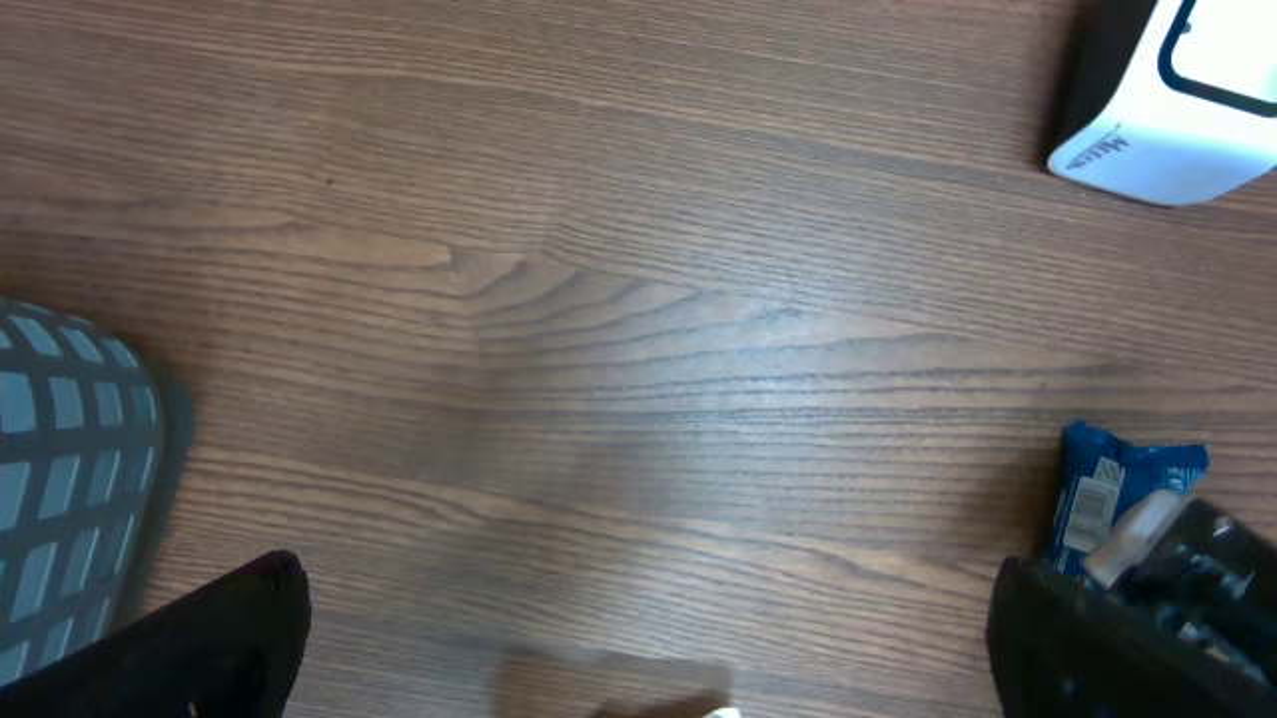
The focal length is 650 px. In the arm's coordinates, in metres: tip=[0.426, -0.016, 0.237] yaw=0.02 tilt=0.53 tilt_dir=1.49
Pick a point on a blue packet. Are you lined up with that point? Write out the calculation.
Blue packet: at (1114, 471)
Where the gripper would land: (612, 460)
Offset right in the image ~ 0.251 m
Offset up in the image ~ -0.003 m
Image right, in the arm's axes = (cos(yaw), sin(yaw)) = (cos(0.02), sin(0.02)) = (1.000, 0.020)
Image up, in the arm's axes = (-sin(yaw), cos(yaw)) = (-0.020, 1.000)
Move = offset right * image right + offset up * image up = 0.251 * (1.000, 0.020) + (-0.003) * (-0.020, 1.000) = (0.251, 0.002) m
New position = tip + move = (0.426, -0.016) + (0.251, 0.002) = (0.677, -0.014) m
Length of the move = sqrt(0.251**2 + 0.002**2) = 0.251 m
Lined up (within 0.02 m)? 0.251 >= 0.02, so no
